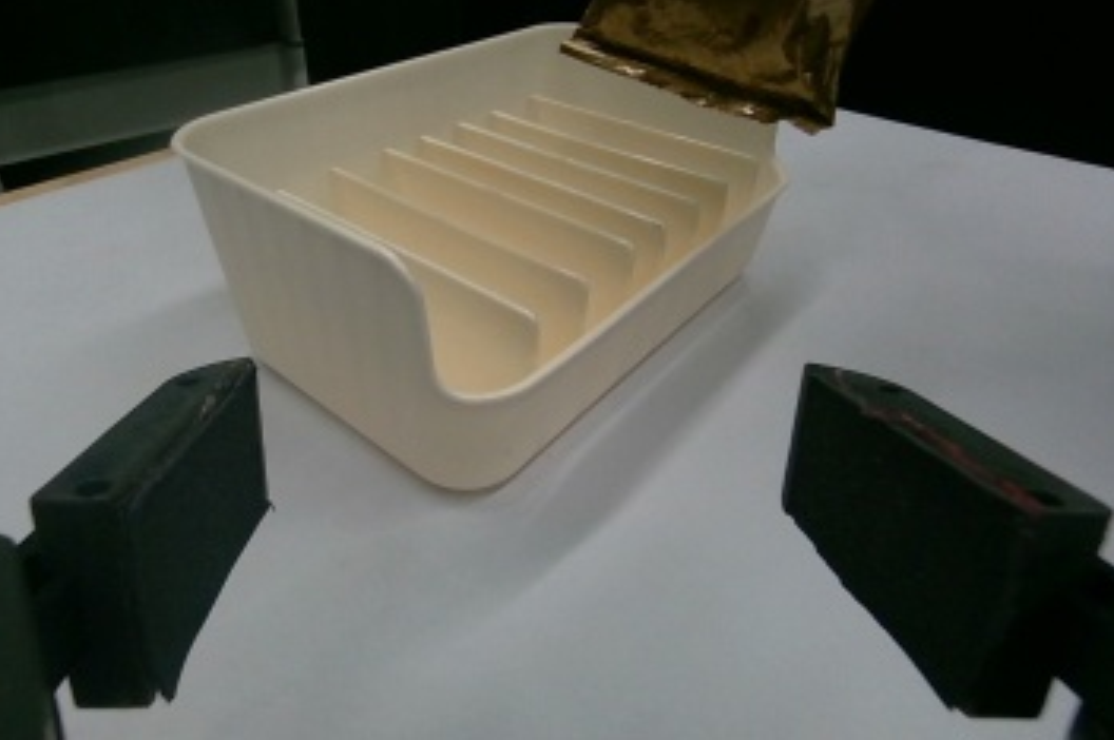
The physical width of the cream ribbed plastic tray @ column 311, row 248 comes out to 23.6 cm.
